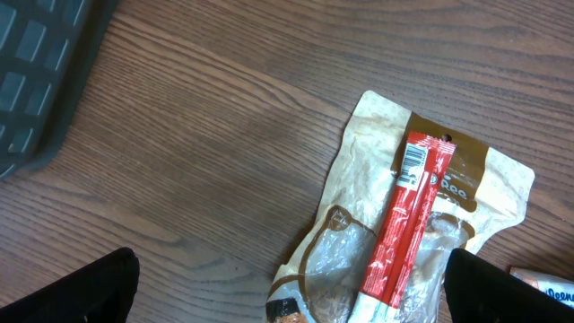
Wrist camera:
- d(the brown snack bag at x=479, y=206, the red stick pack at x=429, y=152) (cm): 6.2
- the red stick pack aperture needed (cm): 2.8
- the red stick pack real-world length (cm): 12.5
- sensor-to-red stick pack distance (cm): 21.4
